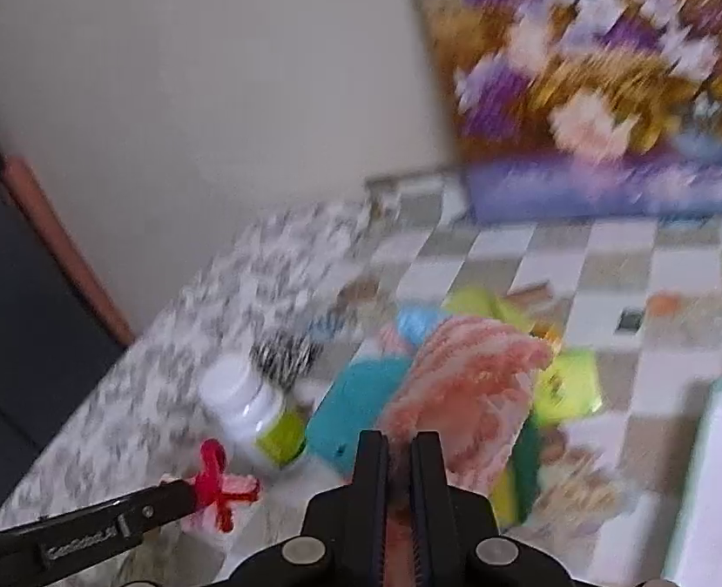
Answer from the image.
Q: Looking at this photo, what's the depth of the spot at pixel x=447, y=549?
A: Roughly 7.9 cm.
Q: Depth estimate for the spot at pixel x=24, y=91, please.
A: It's roughly 109.9 cm from the lens.
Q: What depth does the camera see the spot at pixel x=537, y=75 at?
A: 47.9 cm from the camera.
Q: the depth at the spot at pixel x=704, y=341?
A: Around 33.9 cm.
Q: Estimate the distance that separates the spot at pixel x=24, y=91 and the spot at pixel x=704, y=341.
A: Close to 146.1 cm.
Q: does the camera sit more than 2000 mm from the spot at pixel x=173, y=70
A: No
